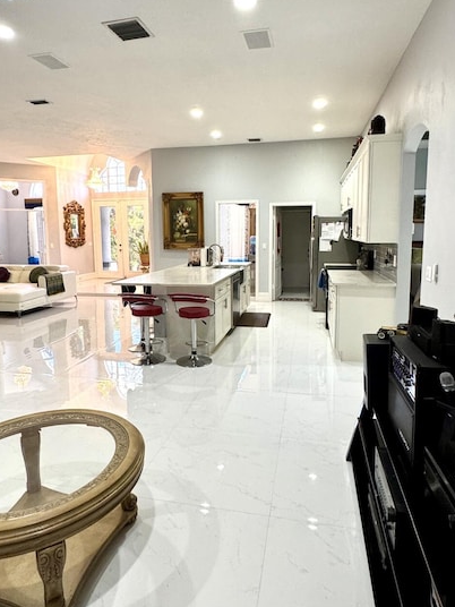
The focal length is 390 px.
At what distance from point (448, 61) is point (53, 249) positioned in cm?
1025

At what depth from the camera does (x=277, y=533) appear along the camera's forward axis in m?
2.06

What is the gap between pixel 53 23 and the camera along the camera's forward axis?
3.11 meters

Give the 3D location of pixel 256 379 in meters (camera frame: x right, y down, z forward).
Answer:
(0.30, 0.77, 4.07)

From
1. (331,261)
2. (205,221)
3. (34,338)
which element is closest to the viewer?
(34,338)

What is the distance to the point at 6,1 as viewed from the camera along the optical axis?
2809 mm

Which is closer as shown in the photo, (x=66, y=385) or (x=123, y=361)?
(x=66, y=385)

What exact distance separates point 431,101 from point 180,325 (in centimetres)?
346

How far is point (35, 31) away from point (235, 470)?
3958mm

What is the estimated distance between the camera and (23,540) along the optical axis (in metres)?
1.39

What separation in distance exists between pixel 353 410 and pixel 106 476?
2.34 meters

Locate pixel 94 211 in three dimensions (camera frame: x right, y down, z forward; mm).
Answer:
(-4094, -2886, 11656)

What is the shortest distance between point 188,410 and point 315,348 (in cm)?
234

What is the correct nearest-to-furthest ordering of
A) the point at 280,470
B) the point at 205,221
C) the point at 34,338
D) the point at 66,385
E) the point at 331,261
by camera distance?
1. the point at 280,470
2. the point at 66,385
3. the point at 34,338
4. the point at 331,261
5. the point at 205,221

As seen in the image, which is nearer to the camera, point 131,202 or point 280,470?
point 280,470

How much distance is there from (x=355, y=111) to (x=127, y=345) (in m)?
4.88

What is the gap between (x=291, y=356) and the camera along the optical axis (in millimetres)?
4844

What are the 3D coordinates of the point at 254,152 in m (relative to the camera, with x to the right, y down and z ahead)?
(0.55, -3.19, 7.87)

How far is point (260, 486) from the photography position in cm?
241

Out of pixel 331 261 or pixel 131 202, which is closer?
pixel 331 261

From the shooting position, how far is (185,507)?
2.22 m

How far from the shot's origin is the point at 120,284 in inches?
198

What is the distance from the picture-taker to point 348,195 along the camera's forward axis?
5735 mm
